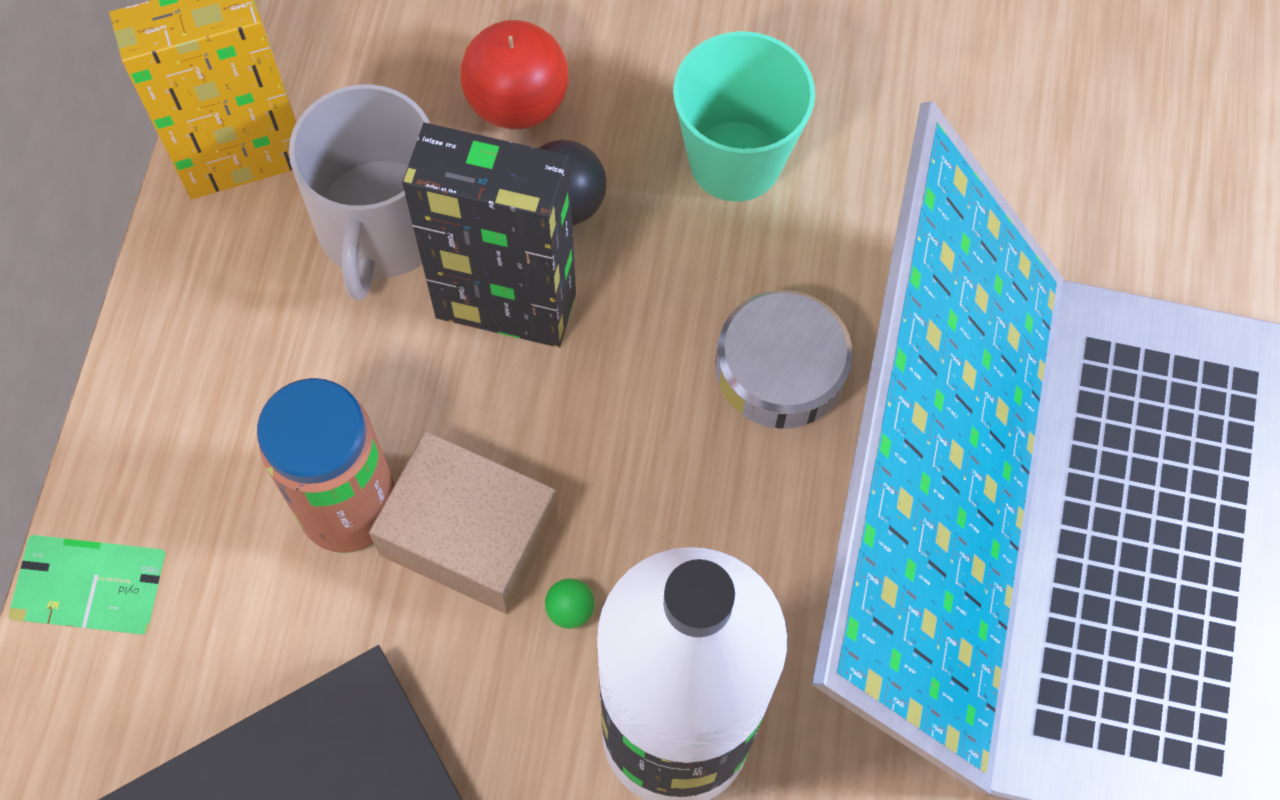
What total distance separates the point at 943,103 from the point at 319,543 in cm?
52.0

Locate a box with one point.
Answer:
(465, 522)

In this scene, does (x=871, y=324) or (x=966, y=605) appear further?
(x=871, y=324)

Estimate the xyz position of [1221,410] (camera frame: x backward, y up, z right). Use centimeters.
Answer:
(-104.9, -0.7, 36.9)

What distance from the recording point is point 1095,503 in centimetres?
102.6

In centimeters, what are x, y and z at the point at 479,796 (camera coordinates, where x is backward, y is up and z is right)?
(-96.7, -23.2, -9.4)

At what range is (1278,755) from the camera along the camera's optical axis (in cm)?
96.9

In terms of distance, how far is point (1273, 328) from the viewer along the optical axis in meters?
1.07

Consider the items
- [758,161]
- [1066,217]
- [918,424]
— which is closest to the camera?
[918,424]

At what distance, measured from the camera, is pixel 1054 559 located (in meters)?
1.01

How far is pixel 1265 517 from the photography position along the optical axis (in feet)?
3.36

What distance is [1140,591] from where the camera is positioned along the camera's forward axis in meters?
1.00

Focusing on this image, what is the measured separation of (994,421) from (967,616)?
0.396ft

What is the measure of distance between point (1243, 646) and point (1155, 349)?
0.20 metres

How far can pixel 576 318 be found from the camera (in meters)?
1.08

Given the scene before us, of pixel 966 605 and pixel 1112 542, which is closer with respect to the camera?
pixel 966 605

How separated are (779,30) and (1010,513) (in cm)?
39.2

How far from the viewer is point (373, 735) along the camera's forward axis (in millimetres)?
946
